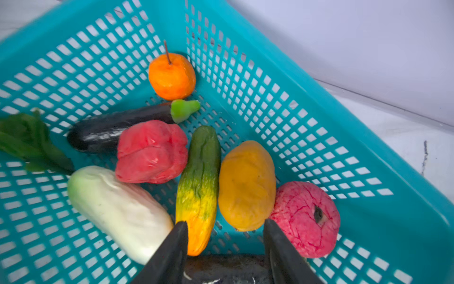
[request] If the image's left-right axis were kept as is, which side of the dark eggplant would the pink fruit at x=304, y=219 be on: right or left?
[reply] Right
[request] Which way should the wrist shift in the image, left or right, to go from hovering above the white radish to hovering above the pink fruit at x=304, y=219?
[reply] Right
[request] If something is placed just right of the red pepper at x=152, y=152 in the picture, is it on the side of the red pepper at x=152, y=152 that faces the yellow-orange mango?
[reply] Yes
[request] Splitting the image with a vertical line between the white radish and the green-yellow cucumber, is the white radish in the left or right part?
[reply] Left
